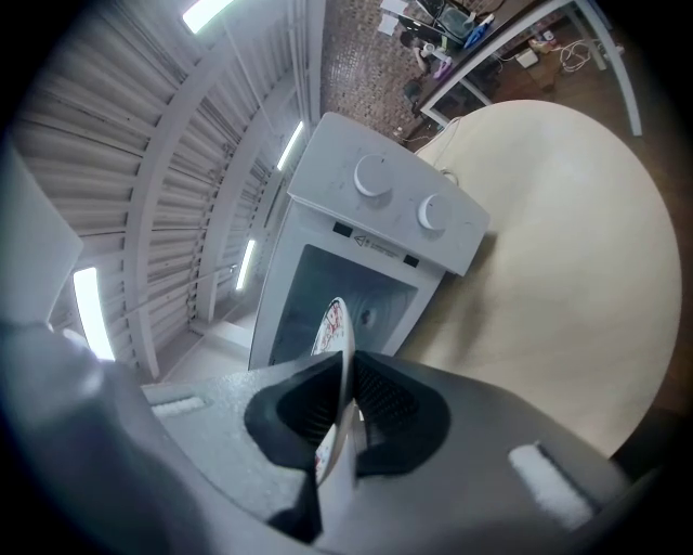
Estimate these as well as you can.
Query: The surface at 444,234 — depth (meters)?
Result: ~0.17 m.
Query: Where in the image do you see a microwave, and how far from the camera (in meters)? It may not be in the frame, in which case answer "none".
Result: 373,206, 0.15 m
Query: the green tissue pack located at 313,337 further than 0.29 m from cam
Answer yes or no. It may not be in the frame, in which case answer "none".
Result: none
